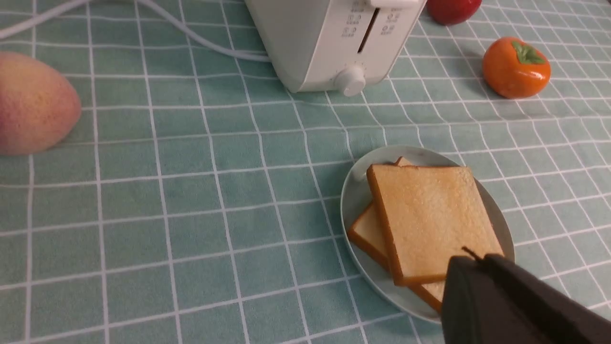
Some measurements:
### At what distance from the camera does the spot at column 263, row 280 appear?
35.8 centimeters

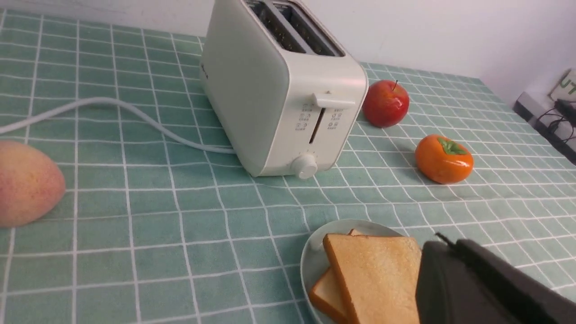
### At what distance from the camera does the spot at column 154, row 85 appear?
59.4 centimeters

